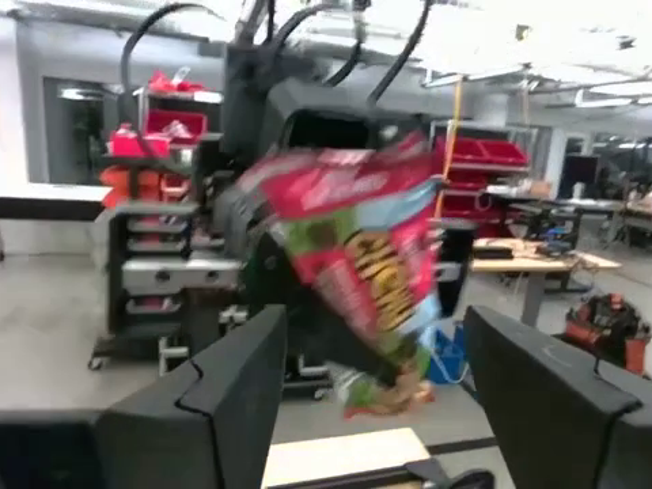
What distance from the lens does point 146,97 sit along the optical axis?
3757mm

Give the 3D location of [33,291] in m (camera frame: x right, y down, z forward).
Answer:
(-2.389, 0.383, 3.588)

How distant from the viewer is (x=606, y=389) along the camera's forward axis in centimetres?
6.3

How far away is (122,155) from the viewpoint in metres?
2.28

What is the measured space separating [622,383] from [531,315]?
3250 mm

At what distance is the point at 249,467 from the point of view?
7.4 centimetres

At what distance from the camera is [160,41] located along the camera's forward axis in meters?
4.88

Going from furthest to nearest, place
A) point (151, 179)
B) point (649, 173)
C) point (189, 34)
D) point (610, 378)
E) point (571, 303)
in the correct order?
1. point (649, 173)
2. point (189, 34)
3. point (571, 303)
4. point (151, 179)
5. point (610, 378)

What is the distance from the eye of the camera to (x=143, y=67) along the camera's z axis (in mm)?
4882

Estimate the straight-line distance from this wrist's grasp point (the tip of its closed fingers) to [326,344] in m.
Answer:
0.07

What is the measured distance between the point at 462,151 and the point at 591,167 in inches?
51.78

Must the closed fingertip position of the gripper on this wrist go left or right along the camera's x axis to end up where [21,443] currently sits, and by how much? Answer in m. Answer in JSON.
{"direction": "left", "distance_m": 0.037}

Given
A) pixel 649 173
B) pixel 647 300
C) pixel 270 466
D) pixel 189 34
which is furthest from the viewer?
pixel 649 173

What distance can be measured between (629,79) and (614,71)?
0.21 meters

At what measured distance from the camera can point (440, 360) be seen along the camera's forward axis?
2672mm

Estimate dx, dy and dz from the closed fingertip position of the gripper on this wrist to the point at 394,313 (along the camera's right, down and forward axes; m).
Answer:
(0.010, 0.004, 0.037)

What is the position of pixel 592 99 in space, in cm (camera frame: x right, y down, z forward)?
(323.1, -175.1, 520.6)

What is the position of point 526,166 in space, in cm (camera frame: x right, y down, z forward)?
(228.1, -88.8, 493.0)

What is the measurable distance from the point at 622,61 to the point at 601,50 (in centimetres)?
41.4

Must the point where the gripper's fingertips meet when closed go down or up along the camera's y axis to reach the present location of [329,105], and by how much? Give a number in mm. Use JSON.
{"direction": "up", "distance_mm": 88}

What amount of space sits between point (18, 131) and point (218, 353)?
5.66 m

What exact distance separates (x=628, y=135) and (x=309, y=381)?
529.3 centimetres

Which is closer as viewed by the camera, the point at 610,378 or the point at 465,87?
the point at 610,378

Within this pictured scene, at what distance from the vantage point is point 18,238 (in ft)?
14.43

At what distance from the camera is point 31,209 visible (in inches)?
146.19

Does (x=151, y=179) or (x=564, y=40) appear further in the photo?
(x=564, y=40)

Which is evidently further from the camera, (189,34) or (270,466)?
(189,34)
